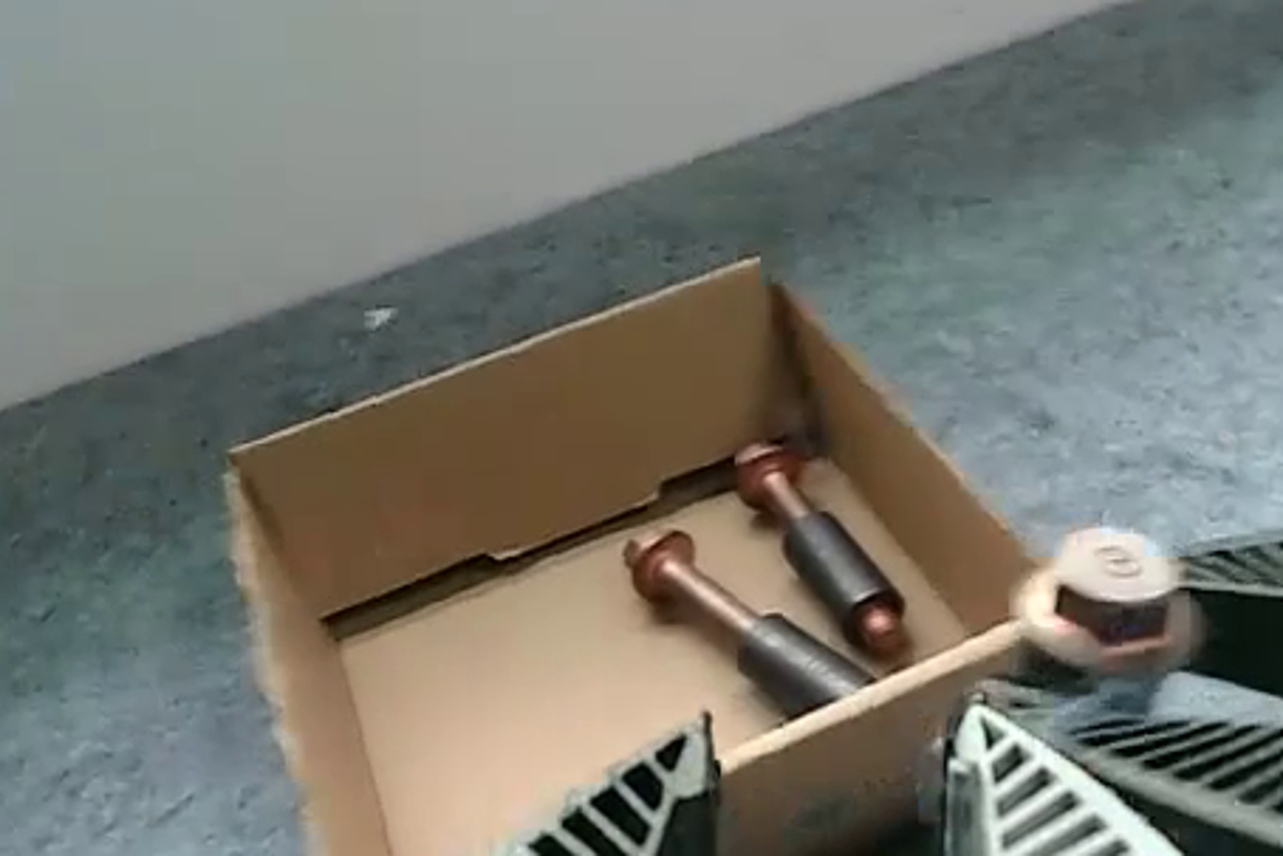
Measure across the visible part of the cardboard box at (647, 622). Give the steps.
Physical size ≈ 15.5 cm
Edge pixels: (285, 752), (983, 503)
Size in the image = √((983 - 285)² + (752 - 503)²) = 741 px
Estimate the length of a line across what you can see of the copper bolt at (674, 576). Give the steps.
Physical size ≈ 3.1 cm
Edge pixels: (641, 537), (718, 628)
Size in the image = √((718 - 641)² + (628 - 537)²) = 119 px
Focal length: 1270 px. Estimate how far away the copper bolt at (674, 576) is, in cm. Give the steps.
Depth = focal length × physical size / size in the image = 1270 × 3.1 / 119 = 33.1 cm
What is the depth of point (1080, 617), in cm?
14.6
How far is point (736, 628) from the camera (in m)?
0.309
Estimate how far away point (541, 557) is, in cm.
35.2
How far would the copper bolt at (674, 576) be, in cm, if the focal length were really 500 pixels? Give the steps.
Depth = focal length × physical size / size in the image = 500 × 3.1 / 119 = 13.0 cm
